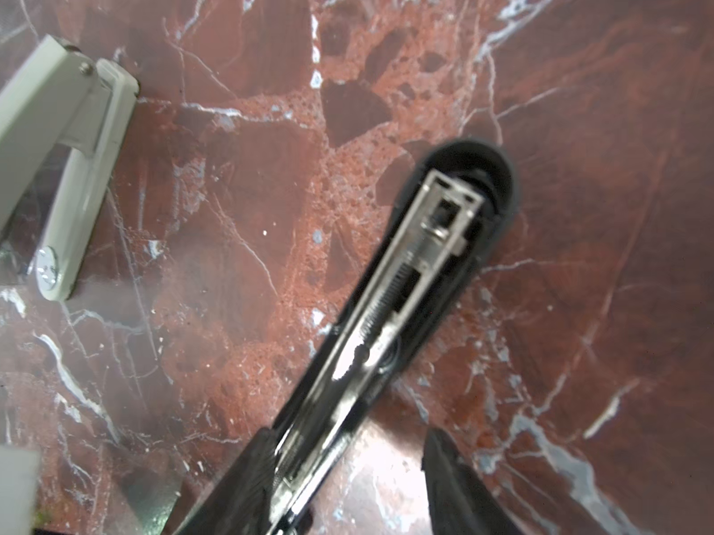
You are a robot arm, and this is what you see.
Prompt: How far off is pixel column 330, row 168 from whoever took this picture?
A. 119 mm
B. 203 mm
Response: A.

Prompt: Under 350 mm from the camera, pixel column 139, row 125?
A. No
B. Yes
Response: B.

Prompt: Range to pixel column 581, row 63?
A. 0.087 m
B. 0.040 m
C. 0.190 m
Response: A.

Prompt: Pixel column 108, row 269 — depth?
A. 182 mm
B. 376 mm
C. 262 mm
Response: A.

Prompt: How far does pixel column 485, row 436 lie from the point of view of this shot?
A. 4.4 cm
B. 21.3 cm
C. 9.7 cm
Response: C.

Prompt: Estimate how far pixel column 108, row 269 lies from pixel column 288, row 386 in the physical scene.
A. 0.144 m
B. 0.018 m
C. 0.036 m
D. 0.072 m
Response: A.

